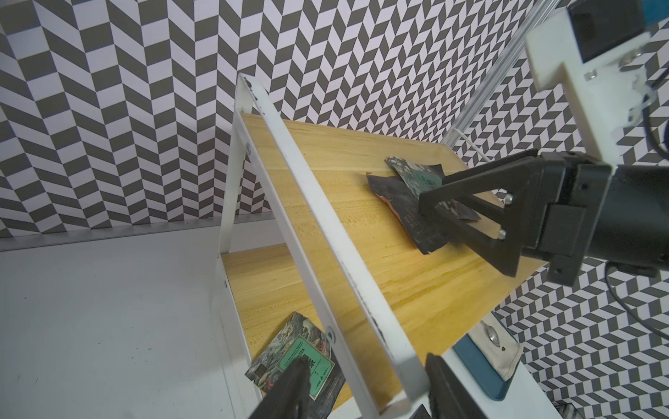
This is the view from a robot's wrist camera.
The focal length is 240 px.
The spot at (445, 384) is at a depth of 6.7 cm.
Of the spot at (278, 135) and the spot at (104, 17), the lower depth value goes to the spot at (278, 135).
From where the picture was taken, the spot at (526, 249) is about 13.7 cm away.
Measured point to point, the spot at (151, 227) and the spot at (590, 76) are 57.8 cm apart.
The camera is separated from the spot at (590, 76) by 12.7 cm.
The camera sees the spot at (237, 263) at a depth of 28.1 cm.
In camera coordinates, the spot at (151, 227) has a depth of 44.9 cm.
